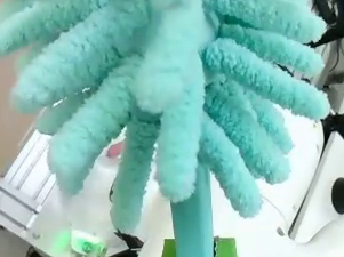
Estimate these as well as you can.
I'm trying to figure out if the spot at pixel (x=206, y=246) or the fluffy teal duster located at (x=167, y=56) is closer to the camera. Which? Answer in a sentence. Between the spot at pixel (x=206, y=246) and the fluffy teal duster located at (x=167, y=56), the one more in the foreground is the fluffy teal duster located at (x=167, y=56).
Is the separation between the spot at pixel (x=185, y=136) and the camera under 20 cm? Yes
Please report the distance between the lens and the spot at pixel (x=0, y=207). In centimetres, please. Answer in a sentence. In camera coordinates, the spot at pixel (x=0, y=207) has a depth of 60.0 cm.
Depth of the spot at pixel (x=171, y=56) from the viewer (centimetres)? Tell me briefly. The depth of the spot at pixel (x=171, y=56) is 8.1 cm.
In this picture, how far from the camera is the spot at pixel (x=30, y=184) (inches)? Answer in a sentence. Seen from the camera, the spot at pixel (x=30, y=184) lies at a depth of 24.8 in.
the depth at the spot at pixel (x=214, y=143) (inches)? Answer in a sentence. Looking through the camera, the spot at pixel (x=214, y=143) is about 3.9 in away.
